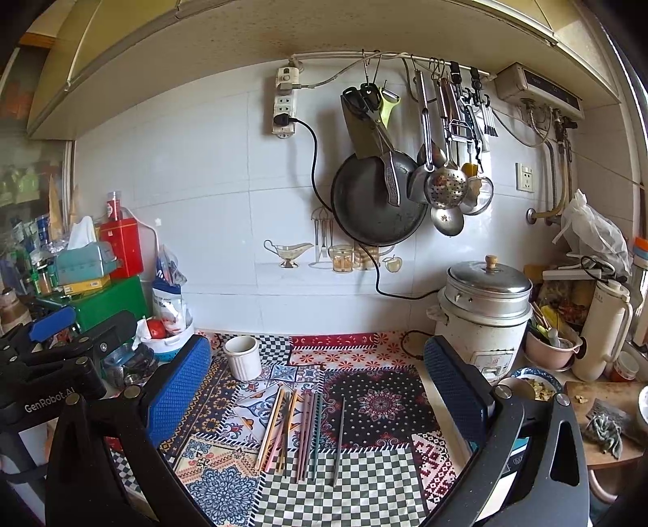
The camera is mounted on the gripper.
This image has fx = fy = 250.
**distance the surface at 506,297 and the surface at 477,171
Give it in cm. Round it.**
approx. 31 cm

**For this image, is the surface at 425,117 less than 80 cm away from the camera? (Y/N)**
Y

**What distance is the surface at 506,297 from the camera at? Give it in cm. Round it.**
approx. 40 cm

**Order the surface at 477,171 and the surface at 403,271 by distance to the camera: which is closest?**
the surface at 477,171

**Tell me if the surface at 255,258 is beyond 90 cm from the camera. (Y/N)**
N

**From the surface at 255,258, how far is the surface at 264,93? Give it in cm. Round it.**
approx. 48 cm

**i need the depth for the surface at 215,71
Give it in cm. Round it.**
approx. 53 cm

